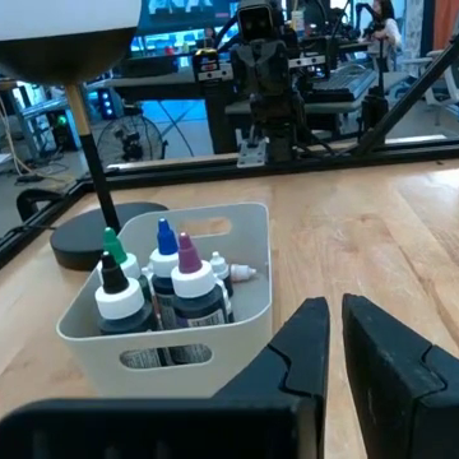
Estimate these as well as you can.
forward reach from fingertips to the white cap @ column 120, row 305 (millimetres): 129
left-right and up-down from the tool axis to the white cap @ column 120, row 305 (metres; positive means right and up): [-0.118, -0.074]
